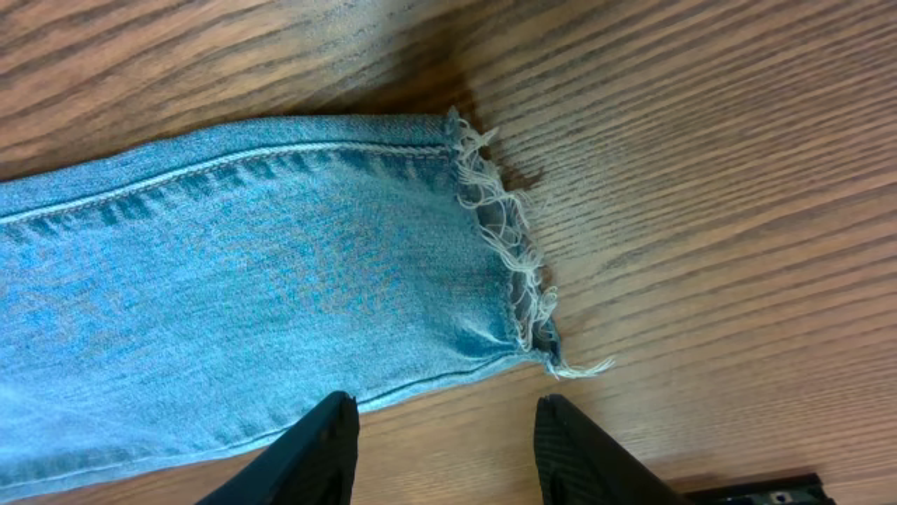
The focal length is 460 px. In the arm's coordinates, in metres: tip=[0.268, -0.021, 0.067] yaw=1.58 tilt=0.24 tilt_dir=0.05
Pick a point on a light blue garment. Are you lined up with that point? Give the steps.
Light blue garment: at (254, 267)
Going straight down, the gripper lands at: (443, 221)
Offset right in the image ~ -0.068 m
Offset up in the image ~ -0.020 m
Image right, in the arm's axes = (cos(yaw), sin(yaw)) = (cos(1.58), sin(1.58)) = (-0.009, 1.000)
Image up, in the arm's axes = (-sin(yaw), cos(yaw)) = (-1.000, -0.009)
Move = offset right * image right + offset up * image up = -0.068 * (-0.009, 1.000) + (-0.020) * (-1.000, -0.009) = (0.021, -0.068) m
Goal = tip + move = (0.268, -0.021) + (0.021, -0.068) = (0.289, -0.089) m
Distance to move = sqrt(0.021**2 + (-0.068)**2) = 0.071 m
Lined up (within 0.02 m)? 0.071 >= 0.02, so no
